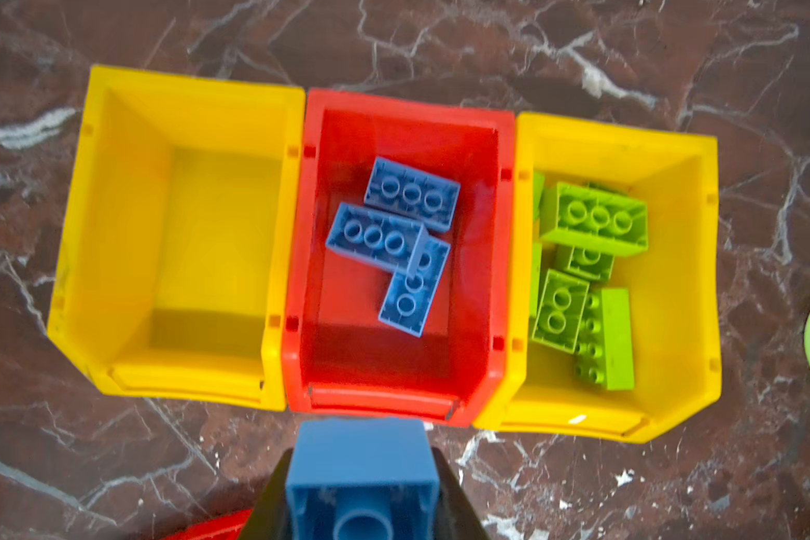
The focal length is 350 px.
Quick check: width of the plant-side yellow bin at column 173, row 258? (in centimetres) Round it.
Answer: 12 centimetres.
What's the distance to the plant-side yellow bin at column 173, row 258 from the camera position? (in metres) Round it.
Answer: 0.26 metres.
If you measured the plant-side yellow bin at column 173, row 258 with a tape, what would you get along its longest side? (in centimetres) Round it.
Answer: 18 centimetres.
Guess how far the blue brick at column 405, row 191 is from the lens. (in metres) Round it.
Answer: 0.25 metres.
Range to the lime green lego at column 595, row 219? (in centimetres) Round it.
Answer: 24 centimetres.
